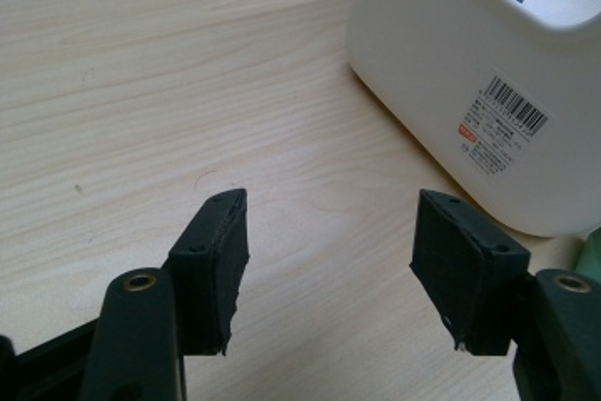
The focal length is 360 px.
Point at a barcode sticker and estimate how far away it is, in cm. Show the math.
Location: (501, 122)
Edge pixels: (471, 106), (526, 150)
Size in pixels = √((526 − 471)² + (150 − 106)²) = 70 px
Physical size ≈ 2.7 cm
Distance = focal length × physical size / size in pixels = 360 × 2.7 / 70 = 13.9 cm
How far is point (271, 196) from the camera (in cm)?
17.2
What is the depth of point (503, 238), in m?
0.077
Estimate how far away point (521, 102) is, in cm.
12.6
